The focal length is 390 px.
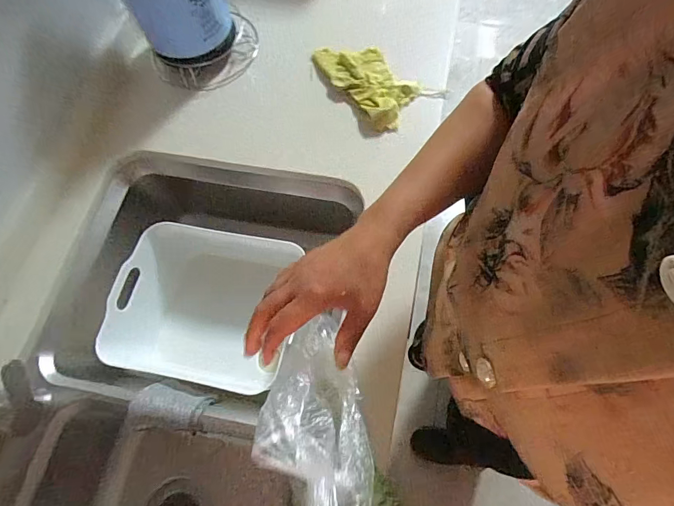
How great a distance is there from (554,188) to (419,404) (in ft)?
3.832

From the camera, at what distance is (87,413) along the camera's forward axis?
61.4 cm

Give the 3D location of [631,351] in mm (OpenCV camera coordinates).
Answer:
(135, 45, 164)

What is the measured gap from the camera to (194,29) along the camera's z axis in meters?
0.690

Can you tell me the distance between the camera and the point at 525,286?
0.750 feet

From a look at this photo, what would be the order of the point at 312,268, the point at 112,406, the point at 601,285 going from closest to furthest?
the point at 601,285, the point at 312,268, the point at 112,406

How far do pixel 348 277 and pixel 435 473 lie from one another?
109.8 centimetres

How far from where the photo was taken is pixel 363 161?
66.9 centimetres

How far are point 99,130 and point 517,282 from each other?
2.322 ft

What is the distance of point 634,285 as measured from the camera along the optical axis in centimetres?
16.8

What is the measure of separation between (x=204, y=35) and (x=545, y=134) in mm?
666

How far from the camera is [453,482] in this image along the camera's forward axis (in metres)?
1.155

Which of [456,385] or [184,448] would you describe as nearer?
[456,385]

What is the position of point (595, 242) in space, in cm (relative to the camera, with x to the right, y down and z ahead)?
(13.6, -0.6, 19.1)

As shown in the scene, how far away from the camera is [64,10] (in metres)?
0.724

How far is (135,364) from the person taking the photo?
0.687 m

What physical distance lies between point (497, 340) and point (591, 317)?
6.9 centimetres

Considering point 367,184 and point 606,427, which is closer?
point 606,427

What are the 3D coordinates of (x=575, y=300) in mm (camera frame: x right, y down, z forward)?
(130, 26, 198)

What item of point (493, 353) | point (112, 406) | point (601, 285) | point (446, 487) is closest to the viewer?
point (601, 285)

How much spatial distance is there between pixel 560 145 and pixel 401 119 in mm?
469

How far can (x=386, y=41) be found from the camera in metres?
1.019
